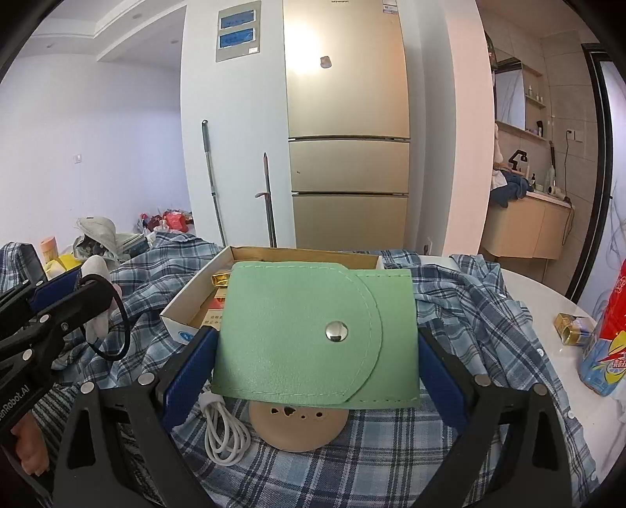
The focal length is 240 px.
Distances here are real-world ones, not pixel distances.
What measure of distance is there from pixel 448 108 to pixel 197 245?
1267 mm

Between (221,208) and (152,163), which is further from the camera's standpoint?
(152,163)

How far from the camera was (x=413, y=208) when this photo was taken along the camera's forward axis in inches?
59.55

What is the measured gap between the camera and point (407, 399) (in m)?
0.085

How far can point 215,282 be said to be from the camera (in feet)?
0.975

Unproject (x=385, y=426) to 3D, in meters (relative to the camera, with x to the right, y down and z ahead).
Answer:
(0.061, 0.136, 0.158)

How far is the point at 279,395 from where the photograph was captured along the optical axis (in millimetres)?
90

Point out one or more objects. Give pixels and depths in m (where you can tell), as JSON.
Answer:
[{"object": "white cable", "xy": [223, 430]}, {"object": "white table", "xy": [540, 297]}, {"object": "gold carton", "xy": [571, 328]}, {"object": "green snap pouch", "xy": [313, 332], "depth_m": 0.103}, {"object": "blue plaid shirt", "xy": [470, 313], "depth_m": 0.244}, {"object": "tan round disc", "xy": [301, 426], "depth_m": 0.151}]

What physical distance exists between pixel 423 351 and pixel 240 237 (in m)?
1.793

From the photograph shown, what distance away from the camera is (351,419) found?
167 mm

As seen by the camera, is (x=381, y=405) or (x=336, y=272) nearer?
(x=381, y=405)

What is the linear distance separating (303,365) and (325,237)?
3.430ft

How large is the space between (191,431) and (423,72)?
72.18 inches

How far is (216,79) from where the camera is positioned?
121.5cm

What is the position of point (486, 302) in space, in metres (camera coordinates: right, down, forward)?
(0.202, 0.048, 0.222)

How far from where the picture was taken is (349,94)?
0.814 metres

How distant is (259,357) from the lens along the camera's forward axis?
99mm

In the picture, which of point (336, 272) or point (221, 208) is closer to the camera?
point (336, 272)
